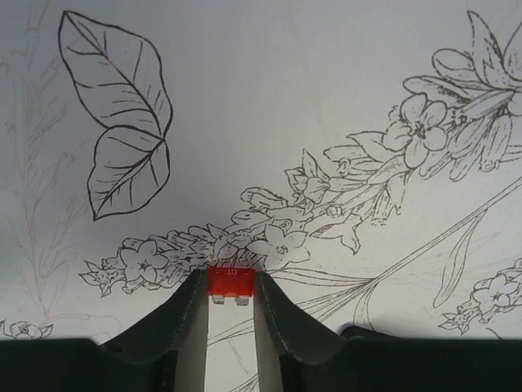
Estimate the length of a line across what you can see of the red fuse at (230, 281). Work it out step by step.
Actual size ≈ 1.1 cm
Edge pixels: (230, 296), (231, 267)
Size in the image = sqrt((231 - 230)^2 + (296 - 267)^2) = 29 px
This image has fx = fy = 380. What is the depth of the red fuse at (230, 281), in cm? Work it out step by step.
Depth = focal length * actual size / size in the image = 380 * 1.1 / 29 = 14.4 cm
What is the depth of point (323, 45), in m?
0.108
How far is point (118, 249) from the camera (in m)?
0.145
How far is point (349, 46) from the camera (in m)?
0.108
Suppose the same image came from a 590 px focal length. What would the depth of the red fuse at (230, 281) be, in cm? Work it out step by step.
Depth = focal length * actual size / size in the image = 590 * 1.1 / 29 = 22.4 cm
